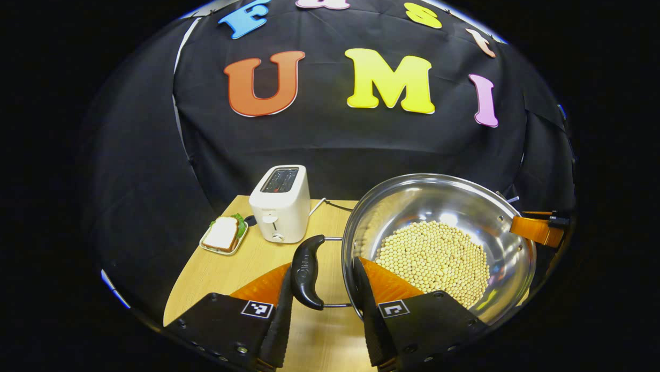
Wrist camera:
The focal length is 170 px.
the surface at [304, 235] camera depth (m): 0.48
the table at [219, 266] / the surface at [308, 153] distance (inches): 21
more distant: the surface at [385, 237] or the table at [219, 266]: table at [219, 266]
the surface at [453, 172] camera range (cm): 63
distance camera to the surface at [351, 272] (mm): 121
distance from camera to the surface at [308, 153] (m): 0.65
